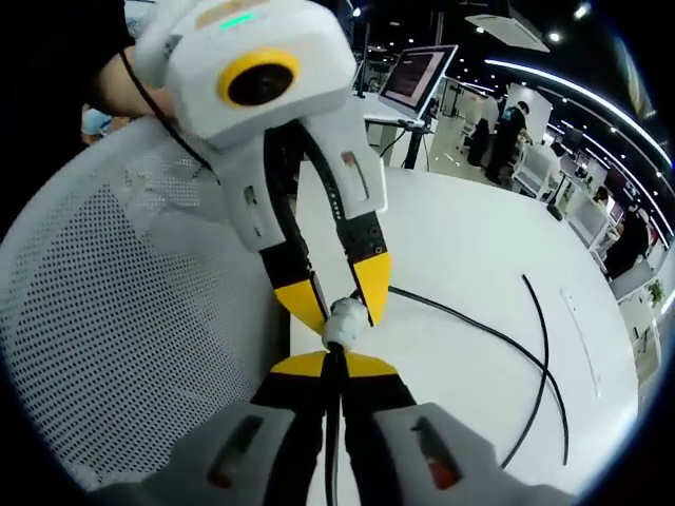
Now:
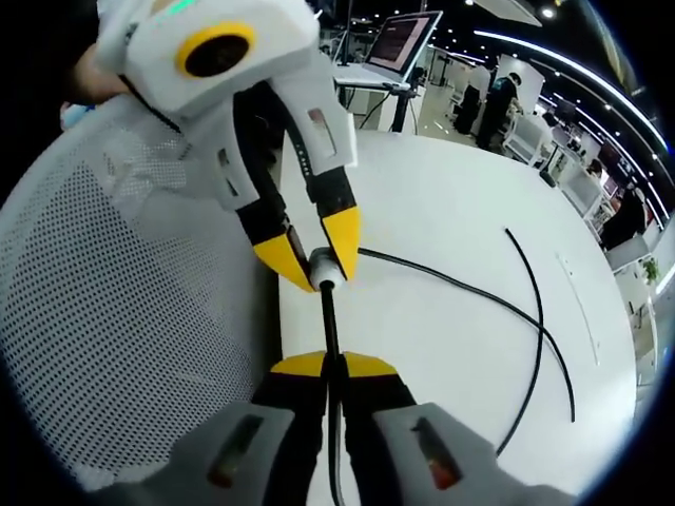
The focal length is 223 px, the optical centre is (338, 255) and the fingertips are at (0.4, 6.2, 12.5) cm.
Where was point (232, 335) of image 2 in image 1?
[239, 357]
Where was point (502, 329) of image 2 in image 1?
[509, 367]
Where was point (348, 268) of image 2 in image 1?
[375, 313]
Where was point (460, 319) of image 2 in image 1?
[469, 357]
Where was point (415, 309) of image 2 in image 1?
[427, 345]
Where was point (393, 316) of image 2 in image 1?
[407, 351]
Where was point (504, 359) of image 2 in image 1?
[509, 396]
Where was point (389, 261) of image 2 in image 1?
[405, 297]
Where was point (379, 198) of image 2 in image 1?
[395, 234]
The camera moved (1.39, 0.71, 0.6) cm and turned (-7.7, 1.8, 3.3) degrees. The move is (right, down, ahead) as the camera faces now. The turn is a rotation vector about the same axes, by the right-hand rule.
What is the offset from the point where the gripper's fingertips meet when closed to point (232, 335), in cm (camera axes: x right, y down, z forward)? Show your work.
Match in image 1: (239, 357)
Lens distortion: too large to triangulate
Depth by eye ≈ 18.5 cm
Right of the camera ≈ -10.0 cm
Down from the camera ≈ 7.6 cm
Offset = (right, down, depth) − fingertips = (-10.0, 7.6, 18.5) − (0.4, 6.2, 12.5) = (-10.4, 1.4, 6.0) cm
Between the fingers? no
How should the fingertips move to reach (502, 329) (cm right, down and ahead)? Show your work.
Match in image 1: (509, 367)
Lens distortion: too large to triangulate
Depth by eye ≈ 21.9 cm
Right of the camera ≈ 21.3 cm
Down from the camera ≈ 9.6 cm
Offset = (right, down, depth) − fingertips = (21.3, 9.6, 21.9) − (0.4, 6.2, 12.5) = (20.9, 3.4, 9.4) cm
Between the fingers? no
